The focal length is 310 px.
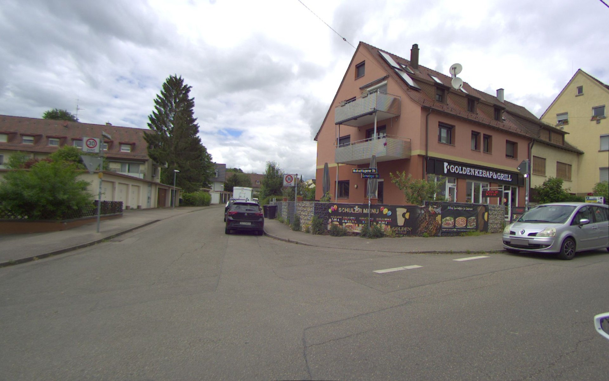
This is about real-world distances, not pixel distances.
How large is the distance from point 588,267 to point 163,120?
4674cm

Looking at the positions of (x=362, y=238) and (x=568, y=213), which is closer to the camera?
(x=568, y=213)

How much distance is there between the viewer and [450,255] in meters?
8.73

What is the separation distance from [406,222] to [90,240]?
1156 cm

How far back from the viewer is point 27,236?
31.7 ft

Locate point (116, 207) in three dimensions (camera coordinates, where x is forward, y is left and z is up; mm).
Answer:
(18971, 11548, -838)

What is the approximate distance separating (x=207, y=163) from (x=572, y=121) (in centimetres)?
6352

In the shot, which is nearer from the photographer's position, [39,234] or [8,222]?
[39,234]

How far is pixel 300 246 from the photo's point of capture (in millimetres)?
10365

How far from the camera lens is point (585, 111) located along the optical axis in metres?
29.9

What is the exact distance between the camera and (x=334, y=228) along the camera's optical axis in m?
13.5

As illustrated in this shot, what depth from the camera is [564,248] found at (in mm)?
8710

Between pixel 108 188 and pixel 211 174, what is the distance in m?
47.1

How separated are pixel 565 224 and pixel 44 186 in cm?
1808

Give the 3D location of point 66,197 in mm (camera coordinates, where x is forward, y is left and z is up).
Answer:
(12839, 9871, -182)

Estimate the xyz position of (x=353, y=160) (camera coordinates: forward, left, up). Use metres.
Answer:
(21.95, -3.28, 2.19)

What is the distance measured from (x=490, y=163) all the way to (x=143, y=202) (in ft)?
101

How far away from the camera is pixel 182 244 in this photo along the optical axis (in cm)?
1006

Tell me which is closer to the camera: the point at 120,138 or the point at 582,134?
the point at 582,134

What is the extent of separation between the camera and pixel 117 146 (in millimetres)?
44812

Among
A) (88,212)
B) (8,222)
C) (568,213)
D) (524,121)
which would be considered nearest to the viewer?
(568,213)

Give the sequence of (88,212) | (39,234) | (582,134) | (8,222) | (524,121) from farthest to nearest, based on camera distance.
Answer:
(582,134) → (524,121) → (88,212) → (8,222) → (39,234)

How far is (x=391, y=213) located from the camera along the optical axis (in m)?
12.8
